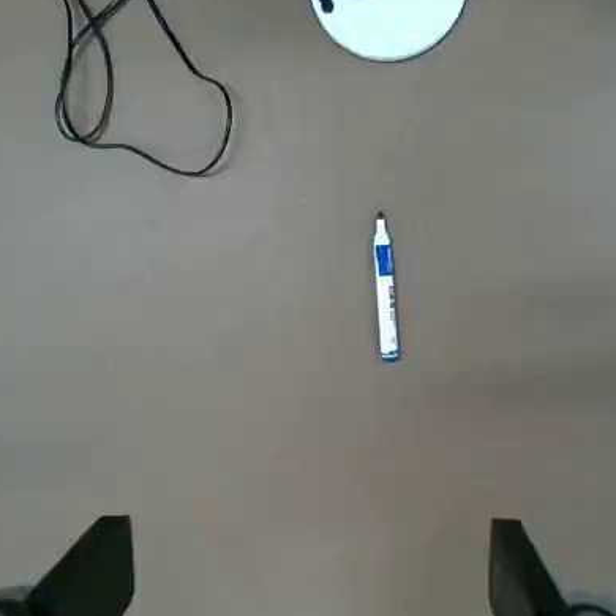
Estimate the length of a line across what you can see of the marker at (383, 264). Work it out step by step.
True size ≈ 13.6 cm
Opposite edges: (380, 212), (390, 360)
Apparent size = sqrt((390 - 380)^2 + (360 - 212)^2) = 148 px
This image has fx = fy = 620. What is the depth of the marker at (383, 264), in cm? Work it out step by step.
Distance from the camera = focal length * true size / apparent size = 620 * 13.6 / 148 = 57.0 cm
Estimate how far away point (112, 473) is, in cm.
60.5
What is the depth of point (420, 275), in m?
0.566
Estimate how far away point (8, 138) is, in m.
0.569
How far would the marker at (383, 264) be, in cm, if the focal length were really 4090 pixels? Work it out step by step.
Distance from the camera = focal length * true size / apparent size = 4090 * 13.6 / 148 = 375.8 cm
